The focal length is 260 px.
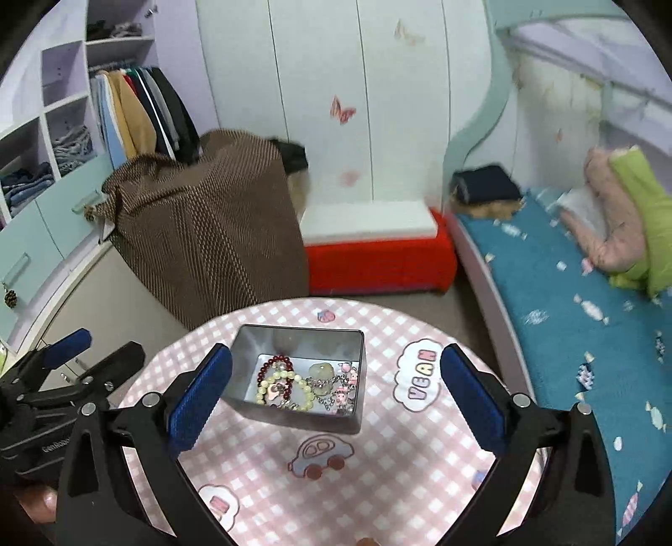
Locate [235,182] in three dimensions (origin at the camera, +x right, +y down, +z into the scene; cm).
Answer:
(-28.6, -26.0, 67.2)

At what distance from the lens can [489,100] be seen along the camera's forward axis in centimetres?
87.5

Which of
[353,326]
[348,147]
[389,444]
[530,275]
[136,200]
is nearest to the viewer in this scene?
[389,444]

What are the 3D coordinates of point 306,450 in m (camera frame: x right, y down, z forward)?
(-0.031, 0.187, 0.227)

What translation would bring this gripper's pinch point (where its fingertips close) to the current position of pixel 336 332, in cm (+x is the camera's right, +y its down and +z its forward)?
(-0.1, 2.5, 13.7)

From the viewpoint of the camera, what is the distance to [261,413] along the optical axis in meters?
0.226

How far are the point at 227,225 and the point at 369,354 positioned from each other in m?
0.515

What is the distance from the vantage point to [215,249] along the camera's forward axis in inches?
24.85

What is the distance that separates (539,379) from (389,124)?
3.851ft

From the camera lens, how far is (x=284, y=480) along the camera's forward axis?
201 millimetres

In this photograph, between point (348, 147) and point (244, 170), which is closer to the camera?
point (244, 170)

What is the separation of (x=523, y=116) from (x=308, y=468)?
1.578 metres

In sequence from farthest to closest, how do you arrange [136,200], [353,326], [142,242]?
[142,242]
[136,200]
[353,326]

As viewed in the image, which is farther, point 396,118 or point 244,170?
point 396,118

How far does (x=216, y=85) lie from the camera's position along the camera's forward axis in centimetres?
92.8

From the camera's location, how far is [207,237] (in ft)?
2.006

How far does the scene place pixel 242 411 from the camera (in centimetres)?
24.1

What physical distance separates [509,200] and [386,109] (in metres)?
0.710

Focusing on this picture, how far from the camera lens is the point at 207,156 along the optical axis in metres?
0.946

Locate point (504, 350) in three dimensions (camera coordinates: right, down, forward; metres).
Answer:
(0.515, 0.236, 0.645)

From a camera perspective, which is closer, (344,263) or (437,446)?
(437,446)

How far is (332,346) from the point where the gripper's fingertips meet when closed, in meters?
0.164

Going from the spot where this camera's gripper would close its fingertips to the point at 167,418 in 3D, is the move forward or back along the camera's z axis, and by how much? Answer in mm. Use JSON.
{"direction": "back", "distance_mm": 71}

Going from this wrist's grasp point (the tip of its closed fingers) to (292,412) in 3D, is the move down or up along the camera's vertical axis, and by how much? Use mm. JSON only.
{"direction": "down", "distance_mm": 88}

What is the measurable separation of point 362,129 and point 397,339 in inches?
43.09

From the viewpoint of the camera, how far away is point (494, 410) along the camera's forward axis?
0.205ft

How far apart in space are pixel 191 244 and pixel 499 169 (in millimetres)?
1285
